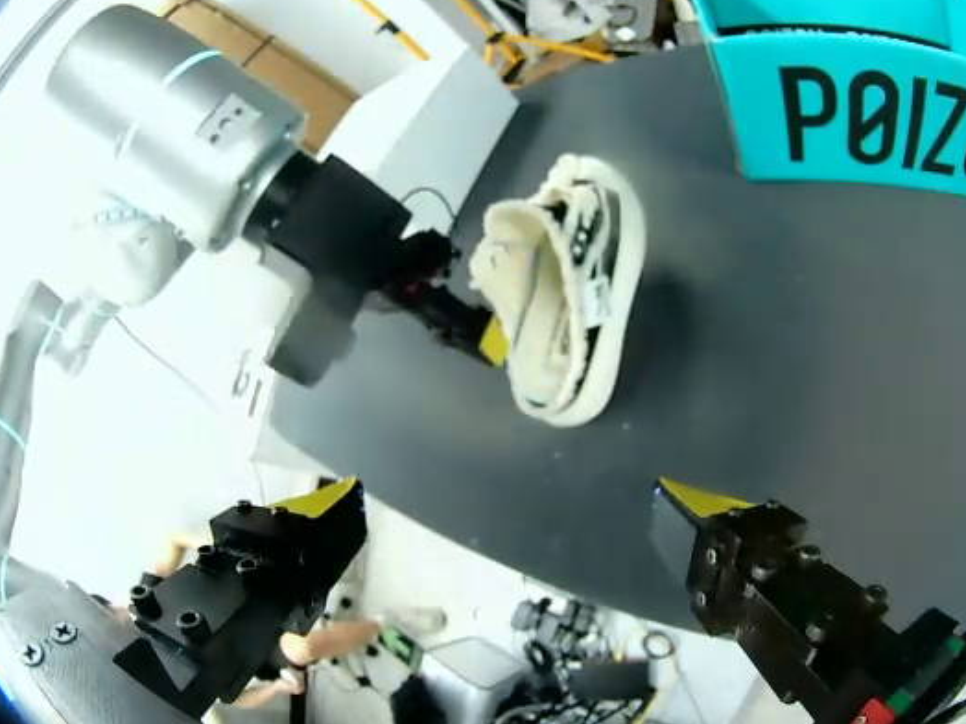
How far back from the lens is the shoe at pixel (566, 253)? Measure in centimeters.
25.6 centimeters
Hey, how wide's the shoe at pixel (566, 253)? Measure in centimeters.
13.6 centimeters
